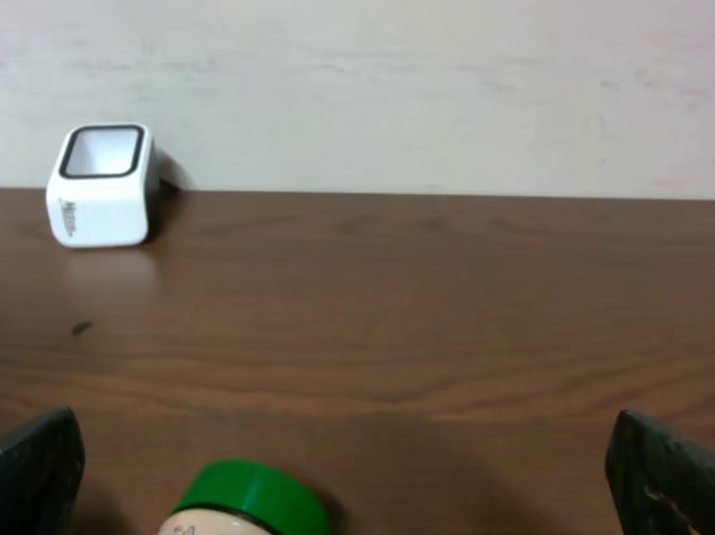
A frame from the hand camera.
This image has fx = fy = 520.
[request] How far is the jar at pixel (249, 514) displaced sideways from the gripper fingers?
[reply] Roughly 0.034 m left for the jar at pixel (249, 514).
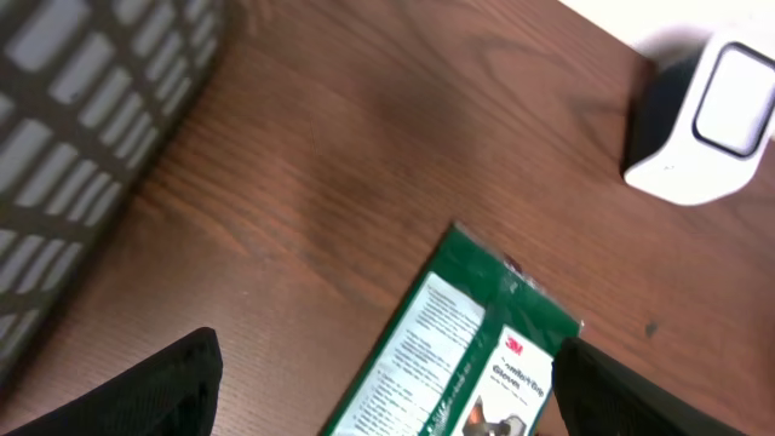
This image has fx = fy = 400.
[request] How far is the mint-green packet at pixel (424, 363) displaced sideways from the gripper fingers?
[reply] Roughly 0.023 m right for the mint-green packet at pixel (424, 363).
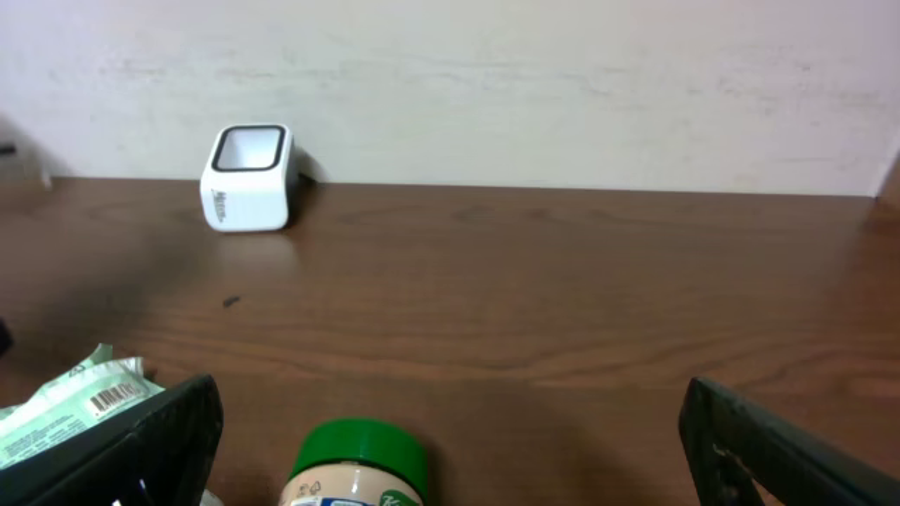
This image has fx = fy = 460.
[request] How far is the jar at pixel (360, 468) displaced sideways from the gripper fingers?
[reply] Roughly 0.036 m left for the jar at pixel (360, 468).
